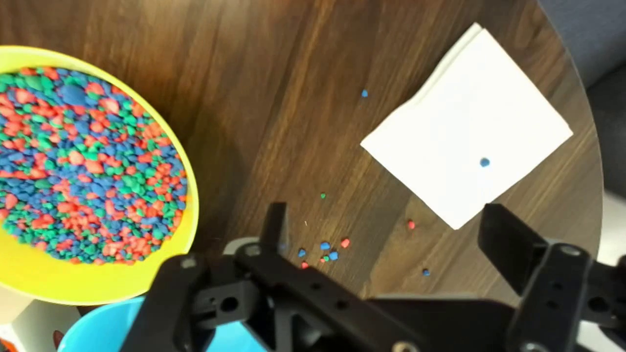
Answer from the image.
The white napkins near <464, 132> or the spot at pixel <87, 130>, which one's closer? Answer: spot at pixel <87, 130>
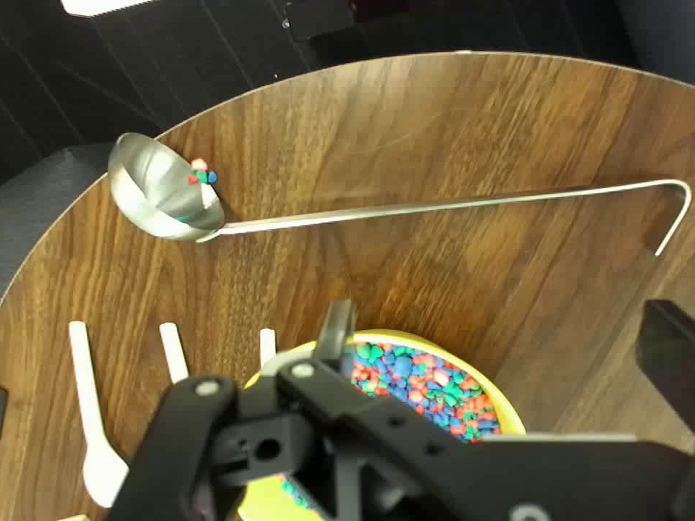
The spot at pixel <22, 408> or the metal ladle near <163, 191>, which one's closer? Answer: metal ladle near <163, 191>
